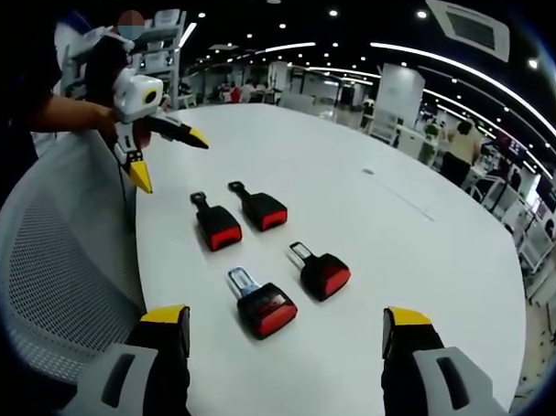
What's nearer the camera in this picture, point <381, 64> or point <133, 110>?
A) point <381, 64>
B) point <133, 110>
B) point <133, 110>
What's nearer the camera in this picture, point <299, 61> or point <421, 259>?
A) point <299, 61>
B) point <421, 259>
B) point <421, 259>
What's nearer the camera in this picture, point <214, 285> or point <343, 158>?
A) point <214, 285>
B) point <343, 158>
A) point <214, 285>
what is distance of point <375, 104> to the camera
A) 41.4 inches
B) 163.3 inches
C) 82.2 inches
B) 163.3 inches
